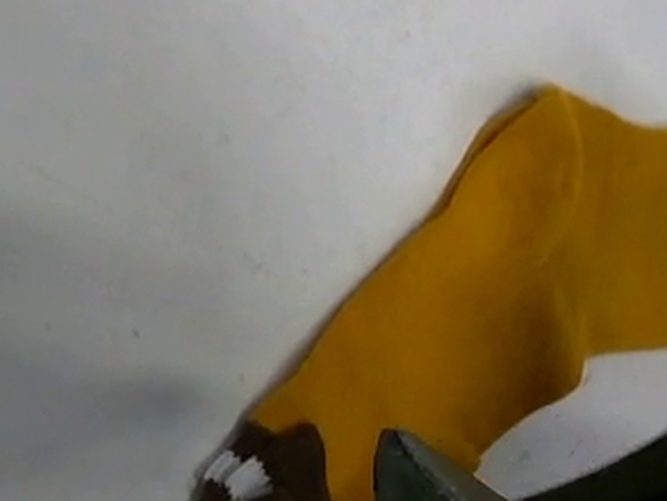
Depth reading at pixel (272, 493)?
Roughly 22.3 centimeters.
Depth to pixel (262, 274), please.
Roughly 22.2 centimeters.
How far into the scene is pixel (44, 356), counting from the camera?
Roughly 18.5 centimeters.
Estimate how far from the lens pixel (151, 260) is.
Roughly 19.9 centimeters.
How far from the camera would you say pixel (217, 105) is?
Roughly 20.4 centimeters.
Camera distance of pixel (262, 1)?
Roughly 20.7 centimeters.
What's the distance to pixel (110, 222) from the camera position?
Roughly 19.0 centimeters.
